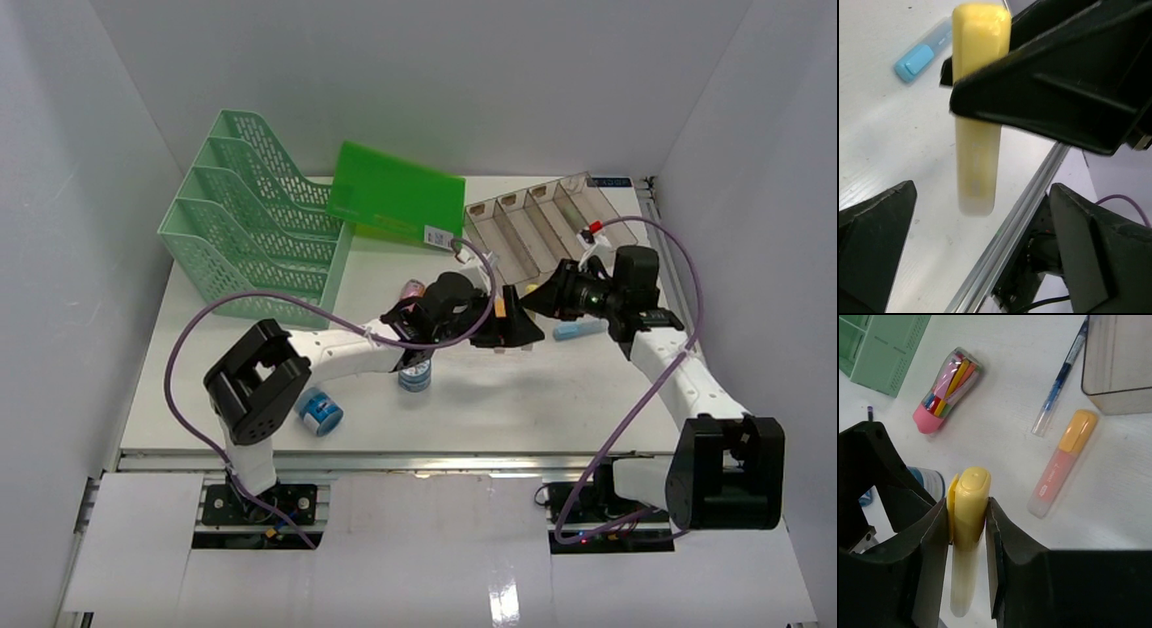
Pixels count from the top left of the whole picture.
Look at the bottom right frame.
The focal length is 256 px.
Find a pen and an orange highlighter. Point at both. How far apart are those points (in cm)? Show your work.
Pen: pixel (1060, 377), depth ~ 28.0 cm
Orange highlighter: pixel (1060, 463), depth ~ 26.4 cm
Gap in the image plane ~ 9.7 cm
Depth gap = 28.0 - 26.4 = 1.6 cm
Distance = sqrt(gap in the image plane**2 + depth gap**2) = sqrt(9.7**2 + 1.6**2) = 9.8 cm
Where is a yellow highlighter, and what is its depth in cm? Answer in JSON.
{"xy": [968, 504], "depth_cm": 11.2}
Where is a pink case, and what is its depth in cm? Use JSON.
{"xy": [947, 390], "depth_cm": 35.0}
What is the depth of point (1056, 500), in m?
0.28
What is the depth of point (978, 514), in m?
0.12
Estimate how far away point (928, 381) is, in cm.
43.5
